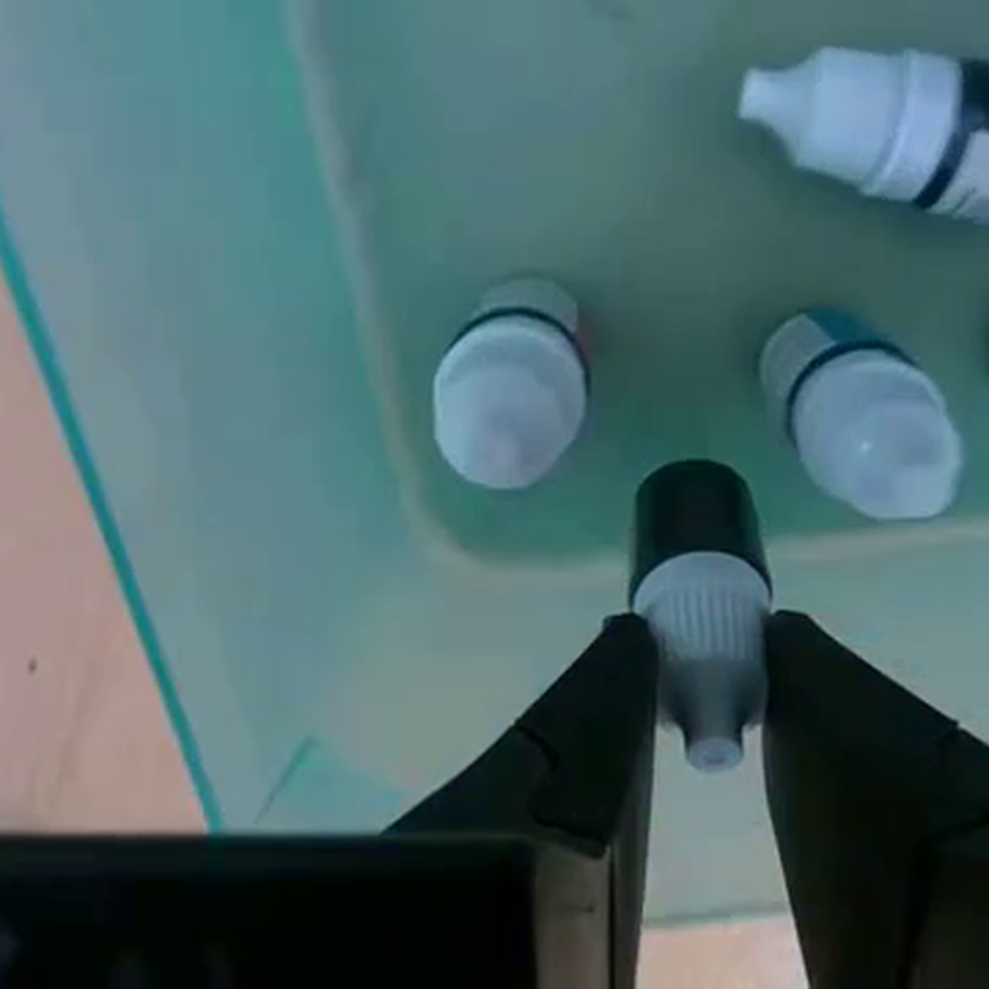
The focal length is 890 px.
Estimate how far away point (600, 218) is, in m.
0.127
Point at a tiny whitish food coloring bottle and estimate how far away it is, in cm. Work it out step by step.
Position in the image: (515, 374)
Edge pixels: (435, 383), (586, 383)
Span in the image = 586 - 435 = 151 px
Physical span: about 1.8 cm
Depth = focal length * physical span / span in the image = 890 * 1.8 / 151 = 10.6 cm
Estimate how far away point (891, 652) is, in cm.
16.0
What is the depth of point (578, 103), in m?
0.121
